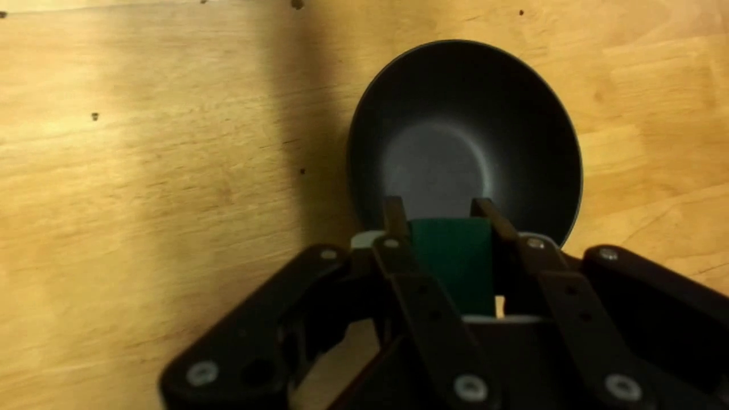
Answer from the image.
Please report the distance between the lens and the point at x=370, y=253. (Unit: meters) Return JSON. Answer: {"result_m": 0.125}
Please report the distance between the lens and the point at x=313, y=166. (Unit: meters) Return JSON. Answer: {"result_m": 0.331}
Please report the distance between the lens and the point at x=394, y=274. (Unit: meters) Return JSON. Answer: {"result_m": 0.104}
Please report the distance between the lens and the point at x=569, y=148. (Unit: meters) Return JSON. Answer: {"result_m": 0.317}
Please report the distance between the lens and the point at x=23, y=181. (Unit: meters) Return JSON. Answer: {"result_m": 0.285}
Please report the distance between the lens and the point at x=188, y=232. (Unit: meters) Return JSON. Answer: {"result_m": 0.303}
